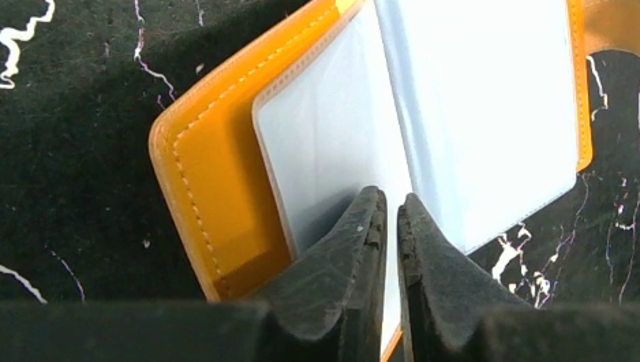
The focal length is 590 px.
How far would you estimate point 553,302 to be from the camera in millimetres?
250

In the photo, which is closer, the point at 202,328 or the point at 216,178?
the point at 202,328

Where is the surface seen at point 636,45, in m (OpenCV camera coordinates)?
(0.102, -0.043, 0.176)

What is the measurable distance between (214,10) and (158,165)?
0.136ft

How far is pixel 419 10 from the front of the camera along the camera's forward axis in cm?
15.1

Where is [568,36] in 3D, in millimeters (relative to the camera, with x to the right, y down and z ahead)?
(81, -47, 180)

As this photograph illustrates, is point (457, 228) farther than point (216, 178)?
Yes

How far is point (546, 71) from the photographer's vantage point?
180mm

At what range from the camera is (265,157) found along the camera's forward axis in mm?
128

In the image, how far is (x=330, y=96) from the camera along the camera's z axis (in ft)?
0.448

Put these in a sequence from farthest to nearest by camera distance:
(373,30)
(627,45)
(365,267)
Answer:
(627,45), (373,30), (365,267)

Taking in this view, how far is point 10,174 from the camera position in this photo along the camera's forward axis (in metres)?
0.130

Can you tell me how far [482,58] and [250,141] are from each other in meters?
0.079

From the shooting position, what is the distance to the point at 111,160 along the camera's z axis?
0.139 m

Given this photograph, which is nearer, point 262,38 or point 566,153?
point 262,38

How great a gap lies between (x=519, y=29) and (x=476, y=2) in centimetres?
2.0

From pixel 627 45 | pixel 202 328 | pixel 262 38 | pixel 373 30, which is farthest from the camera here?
pixel 627 45

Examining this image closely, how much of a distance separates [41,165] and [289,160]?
0.170ft

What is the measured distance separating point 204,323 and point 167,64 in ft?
0.363

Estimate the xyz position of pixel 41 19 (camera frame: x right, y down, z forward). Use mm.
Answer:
(-55, -32, 122)

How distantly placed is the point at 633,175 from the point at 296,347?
24.9cm

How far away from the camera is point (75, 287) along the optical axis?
0.146 m

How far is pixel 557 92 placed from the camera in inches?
7.31
